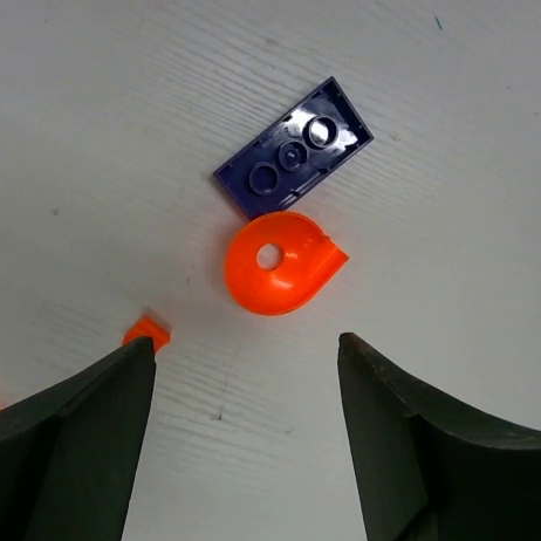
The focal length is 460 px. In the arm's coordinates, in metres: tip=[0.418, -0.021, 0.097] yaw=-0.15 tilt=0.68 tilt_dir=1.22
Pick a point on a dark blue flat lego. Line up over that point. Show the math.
Dark blue flat lego: pixel (292, 149)
Spot straight below the gripper: (228, 295)
Offset right in the picture ≈ 0.028 m
Offset up in the picture ≈ 0.065 m
Picture right, in the arm's axes = (cos(yaw), sin(yaw)) = (cos(-0.15), sin(-0.15)) = (0.989, -0.149)
Picture up, in the arm's axes = (-sin(yaw), cos(yaw)) = (0.149, 0.989)
Move = offset right · picture right + offset up · picture up = 0.028 · (0.989, -0.149) + 0.065 · (0.149, 0.989) = (0.037, 0.060) m
Target = tip + move = (0.418, -0.021) + (0.037, 0.060) = (0.455, 0.039) m
Length of the move = √(0.037² + 0.060²) = 0.070 m
Lined up before moving (within 0.02 m)? 0.070 ≥ 0.02, so no
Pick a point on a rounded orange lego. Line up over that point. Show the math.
Rounded orange lego: pixel (281, 261)
Spot straight below the gripper: (228, 295)
Offset right in the picture ≈ 0.022 m
Offset up in the picture ≈ 0.017 m
Picture right, in the arm's axes = (cos(yaw), sin(yaw)) = (cos(-0.15), sin(-0.15)) = (0.989, -0.149)
Picture up, in the arm's axes = (-sin(yaw), cos(yaw)) = (0.149, 0.989)
Move = offset right · picture right + offset up · picture up = 0.022 · (0.989, -0.149) + 0.017 · (0.149, 0.989) = (0.024, 0.014) m
Target = tip + move = (0.418, -0.021) + (0.024, 0.014) = (0.442, -0.007) m
Length of the move = √(0.024² + 0.014²) = 0.028 m
Lined up before moving (within 0.02 m)? 0.028 ≥ 0.02, so no
